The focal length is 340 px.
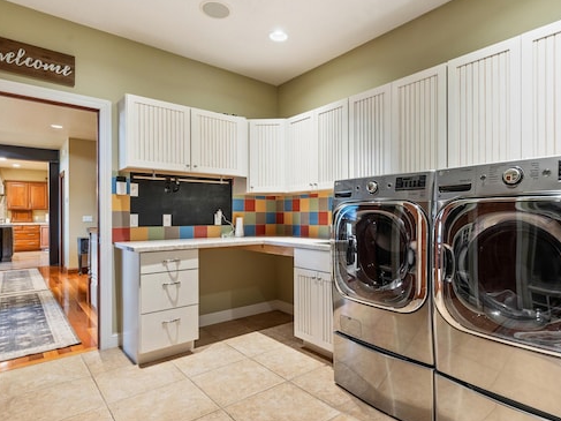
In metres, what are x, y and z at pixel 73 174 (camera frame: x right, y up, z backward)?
(-3.84, 0.67, -6.57)

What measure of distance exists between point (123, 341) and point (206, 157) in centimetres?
173

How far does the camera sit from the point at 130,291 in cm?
272

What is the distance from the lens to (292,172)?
3.34 metres

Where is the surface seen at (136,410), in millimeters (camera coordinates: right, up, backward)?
(-826, -1154, -2010)

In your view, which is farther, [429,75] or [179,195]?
[179,195]

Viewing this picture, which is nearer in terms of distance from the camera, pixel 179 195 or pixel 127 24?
pixel 127 24

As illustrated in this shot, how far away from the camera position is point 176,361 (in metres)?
2.64

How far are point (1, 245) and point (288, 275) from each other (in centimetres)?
787

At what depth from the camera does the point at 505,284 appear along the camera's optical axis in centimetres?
142

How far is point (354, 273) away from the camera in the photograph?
211 cm

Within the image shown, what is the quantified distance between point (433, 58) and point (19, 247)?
11.4m

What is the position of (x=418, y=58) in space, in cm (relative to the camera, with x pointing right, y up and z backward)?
(107, 118, -255)

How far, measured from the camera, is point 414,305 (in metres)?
1.73

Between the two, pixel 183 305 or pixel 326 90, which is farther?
pixel 326 90

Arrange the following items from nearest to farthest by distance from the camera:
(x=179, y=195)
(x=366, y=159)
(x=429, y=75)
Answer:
1. (x=429, y=75)
2. (x=366, y=159)
3. (x=179, y=195)

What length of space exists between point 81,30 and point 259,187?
1.94 m

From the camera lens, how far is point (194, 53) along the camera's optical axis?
3279 millimetres

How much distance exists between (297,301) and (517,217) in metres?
1.78

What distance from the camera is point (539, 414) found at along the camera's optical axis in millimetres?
1273

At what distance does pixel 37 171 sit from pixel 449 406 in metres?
12.3

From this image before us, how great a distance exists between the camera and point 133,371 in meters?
2.50

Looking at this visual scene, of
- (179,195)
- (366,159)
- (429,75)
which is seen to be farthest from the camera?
(179,195)
